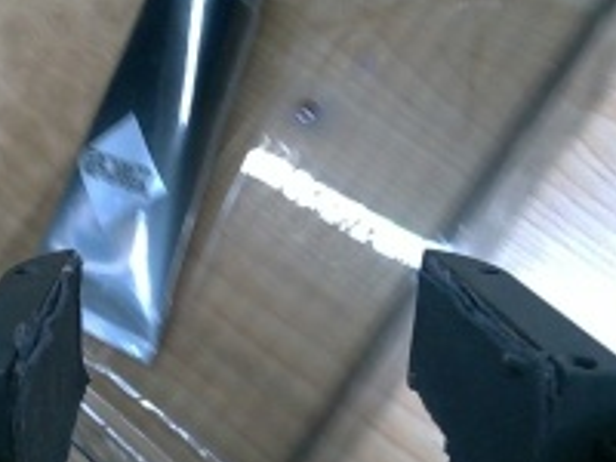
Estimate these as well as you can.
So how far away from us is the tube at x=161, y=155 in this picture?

about 0.215 m

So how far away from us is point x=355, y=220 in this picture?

about 0.222 m

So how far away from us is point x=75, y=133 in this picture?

about 0.256 m

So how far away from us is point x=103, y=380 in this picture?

about 0.222 m

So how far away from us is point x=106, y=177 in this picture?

about 0.217 m

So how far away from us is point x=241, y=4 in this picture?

about 0.225 m

